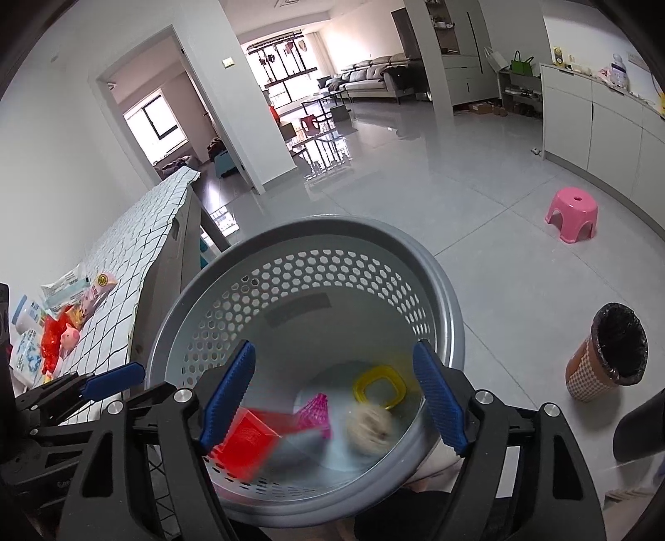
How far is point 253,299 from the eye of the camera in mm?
299

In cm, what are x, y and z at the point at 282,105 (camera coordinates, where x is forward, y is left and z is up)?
(497.6, 121.3, 430.1)

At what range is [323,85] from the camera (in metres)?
5.022

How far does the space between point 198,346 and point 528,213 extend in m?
1.580

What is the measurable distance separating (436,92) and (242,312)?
137.81 inches

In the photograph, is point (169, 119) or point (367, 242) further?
point (169, 119)

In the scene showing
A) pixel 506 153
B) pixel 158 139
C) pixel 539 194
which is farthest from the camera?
pixel 158 139

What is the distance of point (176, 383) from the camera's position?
7.96 inches

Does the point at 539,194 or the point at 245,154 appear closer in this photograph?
the point at 539,194

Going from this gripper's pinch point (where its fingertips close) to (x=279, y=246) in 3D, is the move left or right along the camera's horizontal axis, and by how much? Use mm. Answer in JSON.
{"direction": "left", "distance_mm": 59}

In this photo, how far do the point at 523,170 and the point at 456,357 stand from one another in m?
2.002

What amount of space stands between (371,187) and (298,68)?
565.5 cm

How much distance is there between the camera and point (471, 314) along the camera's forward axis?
34.78 inches

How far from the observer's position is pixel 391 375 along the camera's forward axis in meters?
0.362

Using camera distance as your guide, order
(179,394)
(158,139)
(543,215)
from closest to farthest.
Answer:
(179,394) < (543,215) < (158,139)

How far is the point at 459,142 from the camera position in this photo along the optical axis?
6.077 ft

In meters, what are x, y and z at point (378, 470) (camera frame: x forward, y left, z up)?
(0.093, -0.021, -0.085)

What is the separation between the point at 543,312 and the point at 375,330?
90.7 centimetres

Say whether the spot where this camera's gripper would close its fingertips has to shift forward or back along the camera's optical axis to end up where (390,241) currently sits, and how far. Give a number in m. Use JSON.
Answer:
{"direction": "forward", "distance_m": 0.074}

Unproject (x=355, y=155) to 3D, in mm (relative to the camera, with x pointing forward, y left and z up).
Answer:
(2207, -216, 1223)

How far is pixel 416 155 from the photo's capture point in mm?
1866

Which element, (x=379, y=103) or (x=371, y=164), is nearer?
(x=371, y=164)

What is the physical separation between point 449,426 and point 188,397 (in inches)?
3.42

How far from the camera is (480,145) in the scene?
5.703 feet

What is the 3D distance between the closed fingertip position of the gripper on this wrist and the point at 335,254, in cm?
15.5

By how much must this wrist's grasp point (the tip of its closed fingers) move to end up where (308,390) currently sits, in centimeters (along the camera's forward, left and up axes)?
(25.7, 4.1, -13.3)

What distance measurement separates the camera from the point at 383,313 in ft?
0.914
